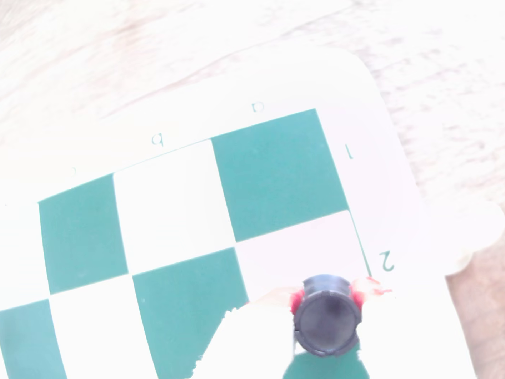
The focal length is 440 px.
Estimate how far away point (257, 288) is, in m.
0.131
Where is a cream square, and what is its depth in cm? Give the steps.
Pixel: (303, 249)
Endpoints: (242, 275), (358, 242)
Apparent size = sqrt((358 - 242)^2 + (275 - 242)^2) = 121 px
Real size ≈ 3.7 cm
Distance = focal length * real size / apparent size = 440 * 3.7 / 121 = 13.5 cm
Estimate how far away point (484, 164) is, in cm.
14.3
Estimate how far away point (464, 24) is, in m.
0.160
